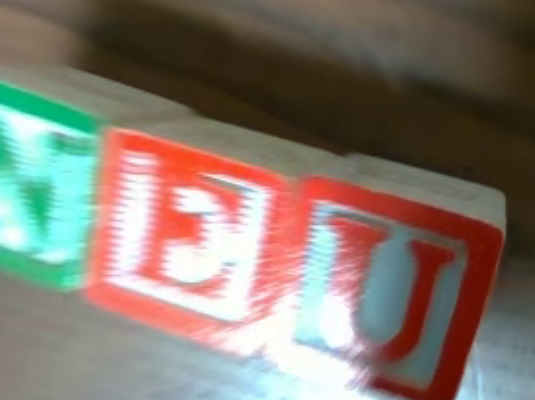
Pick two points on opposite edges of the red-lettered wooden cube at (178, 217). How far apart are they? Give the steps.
Actual size: about 3.0 cm
Opposite edges: (101, 191), (282, 254)
Size in pixels = sqrt((282 - 101)^2 + (254 - 191)^2) = 192 px
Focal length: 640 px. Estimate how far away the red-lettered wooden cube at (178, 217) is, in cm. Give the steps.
Depth = focal length * actual size / size in pixels = 640 * 3.0 / 192 = 10.0 cm
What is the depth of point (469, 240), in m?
0.09
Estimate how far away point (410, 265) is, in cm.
8.9
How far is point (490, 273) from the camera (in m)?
0.09
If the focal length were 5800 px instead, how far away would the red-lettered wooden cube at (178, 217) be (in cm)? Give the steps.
Depth = focal length * actual size / size in pixels = 5800 * 3.0 / 192 = 90.6 cm
